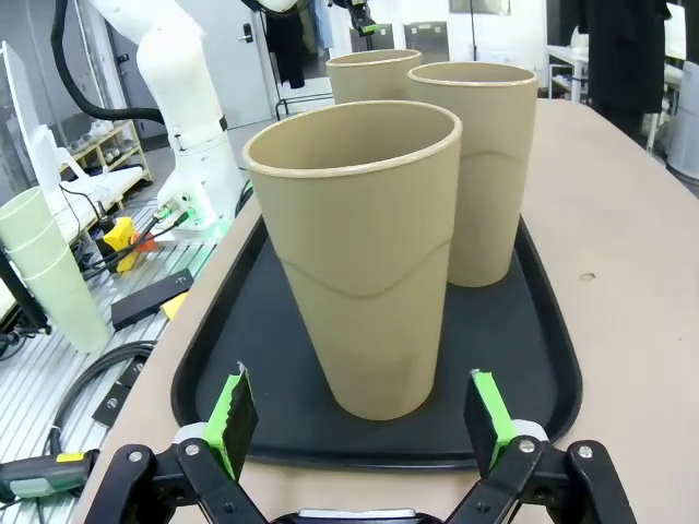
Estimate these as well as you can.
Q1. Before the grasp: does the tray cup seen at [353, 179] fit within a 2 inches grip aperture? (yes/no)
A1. No.

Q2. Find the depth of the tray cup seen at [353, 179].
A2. 4.6 inches, roughly.

